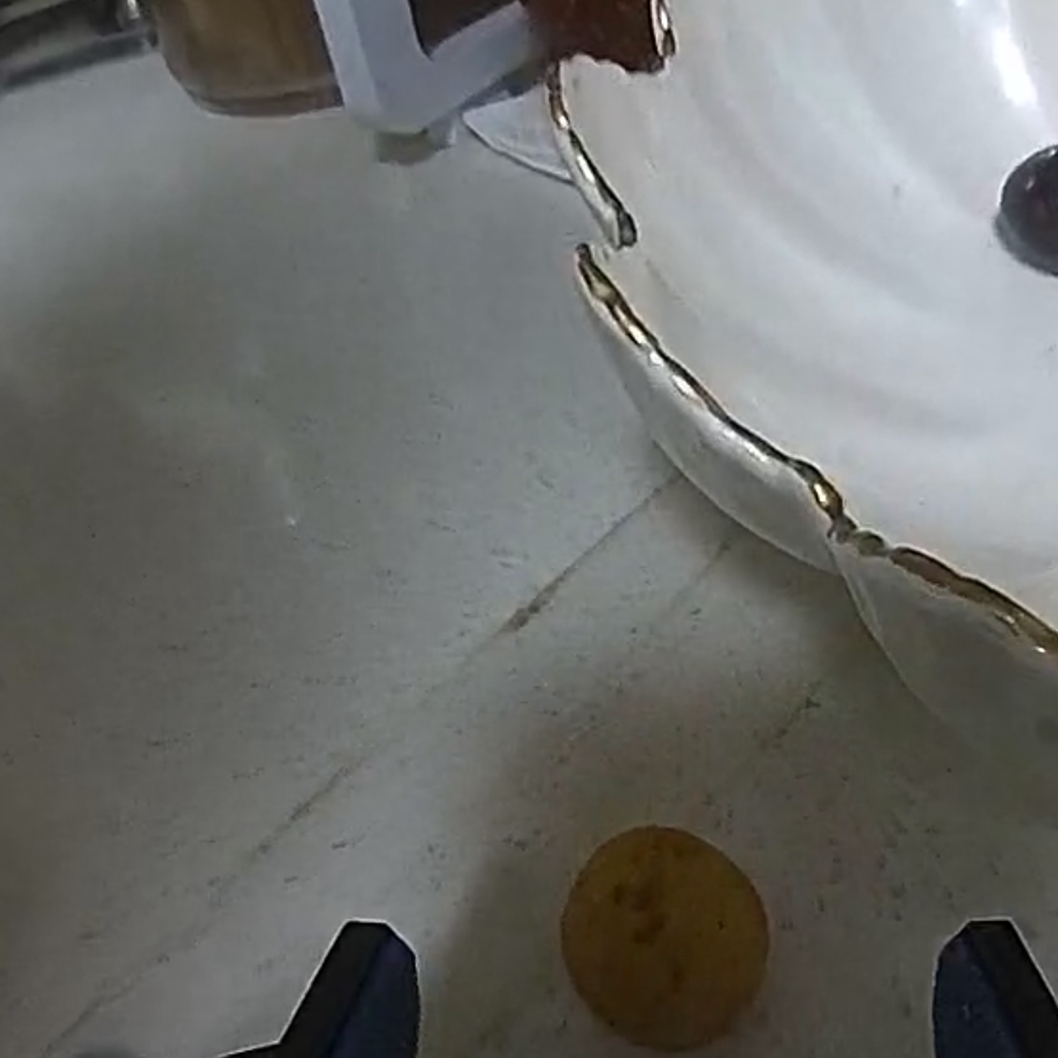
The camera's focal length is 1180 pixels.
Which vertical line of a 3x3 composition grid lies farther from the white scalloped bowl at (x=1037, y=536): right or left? Left
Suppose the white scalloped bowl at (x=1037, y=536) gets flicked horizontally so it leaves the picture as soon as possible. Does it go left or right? Right
